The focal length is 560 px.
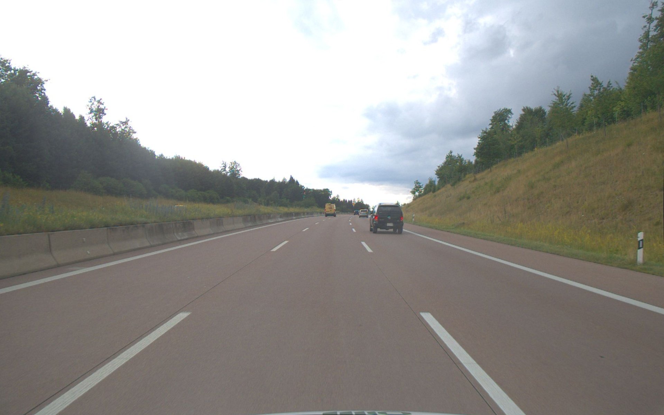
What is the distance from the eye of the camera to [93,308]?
8.24 metres

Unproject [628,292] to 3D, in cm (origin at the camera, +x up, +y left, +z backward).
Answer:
(-159, -552, -1058)

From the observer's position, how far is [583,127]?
237 feet

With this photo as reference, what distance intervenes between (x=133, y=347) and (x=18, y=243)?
7967 millimetres

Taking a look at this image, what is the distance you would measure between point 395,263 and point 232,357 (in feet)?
34.0

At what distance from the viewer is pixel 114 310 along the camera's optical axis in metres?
8.16

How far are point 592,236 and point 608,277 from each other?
491 inches

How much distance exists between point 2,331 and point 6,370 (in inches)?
75.1

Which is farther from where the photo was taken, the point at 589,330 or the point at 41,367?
the point at 589,330

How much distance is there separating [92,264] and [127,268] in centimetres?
157

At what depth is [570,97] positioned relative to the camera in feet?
203

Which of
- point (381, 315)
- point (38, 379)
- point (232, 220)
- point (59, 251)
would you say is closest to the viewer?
point (38, 379)

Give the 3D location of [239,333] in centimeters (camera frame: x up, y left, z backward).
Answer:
(-148, 118, -673)

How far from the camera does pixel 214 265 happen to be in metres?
14.3

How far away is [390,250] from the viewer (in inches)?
799

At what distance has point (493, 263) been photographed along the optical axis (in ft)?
52.8

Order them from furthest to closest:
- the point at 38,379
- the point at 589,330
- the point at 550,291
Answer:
the point at 550,291 → the point at 589,330 → the point at 38,379

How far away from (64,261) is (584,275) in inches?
499

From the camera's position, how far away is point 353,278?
1219cm

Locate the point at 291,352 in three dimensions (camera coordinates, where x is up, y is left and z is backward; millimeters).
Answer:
(-1476, 484, -5829)

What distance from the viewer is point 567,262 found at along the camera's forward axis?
650 inches

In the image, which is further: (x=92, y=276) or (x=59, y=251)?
(x=59, y=251)

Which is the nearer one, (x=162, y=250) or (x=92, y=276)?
(x=92, y=276)
